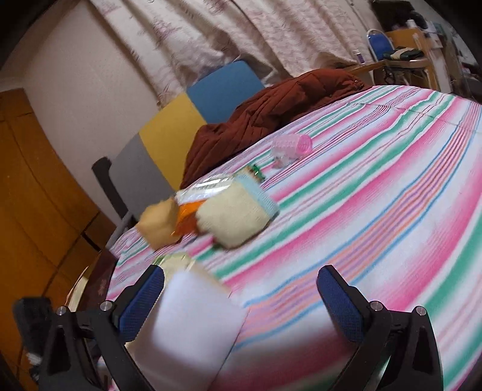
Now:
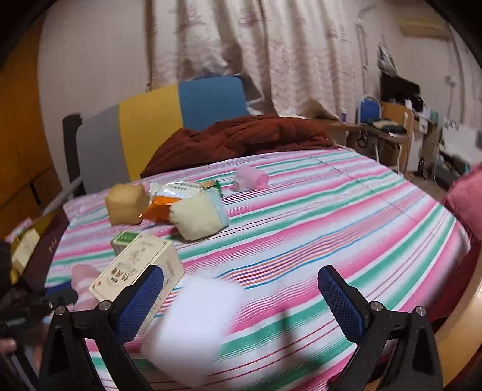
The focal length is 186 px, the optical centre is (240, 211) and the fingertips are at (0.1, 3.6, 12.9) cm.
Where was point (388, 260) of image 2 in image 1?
out of view
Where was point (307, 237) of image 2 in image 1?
[385, 198]
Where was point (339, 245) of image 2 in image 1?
[428, 197]
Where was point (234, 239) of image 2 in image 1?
[289, 230]
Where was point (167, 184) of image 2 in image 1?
[192, 187]
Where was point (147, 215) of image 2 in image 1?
[181, 229]
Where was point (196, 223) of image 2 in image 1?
[232, 224]
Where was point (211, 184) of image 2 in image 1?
[247, 169]
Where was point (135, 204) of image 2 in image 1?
[167, 221]
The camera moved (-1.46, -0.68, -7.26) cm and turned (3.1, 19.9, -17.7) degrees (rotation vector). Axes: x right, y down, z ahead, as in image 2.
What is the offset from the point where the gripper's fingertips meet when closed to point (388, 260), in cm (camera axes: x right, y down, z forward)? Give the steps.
Same point in image 1: out of view, so can't triangulate
Estimated depth: about 17.3 cm
Right of the camera: about 18.9 cm
Down from the camera: about 6.2 cm
From the fingertips = (right, down, depth) - fingertips = (18.9, 6.2, 17.3) - (0.1, 3.6, 12.9) = (18.8, 2.6, 4.4) cm
If I closed now, would that point be between the fingertips? no
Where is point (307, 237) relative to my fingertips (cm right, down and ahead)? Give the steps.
Same point in image 1: (385, 198)
Lens distortion: too large to triangulate
Estimated depth: about 23.4 cm
Right of the camera: about 8.9 cm
Down from the camera: about 3.5 cm
From the fingertips = (right, down, depth) - fingertips = (8.9, 3.5, 23.4) - (0.1, 3.6, 12.9) = (8.8, -0.1, 10.5) cm
If I closed now, would that point be between the fingertips? no
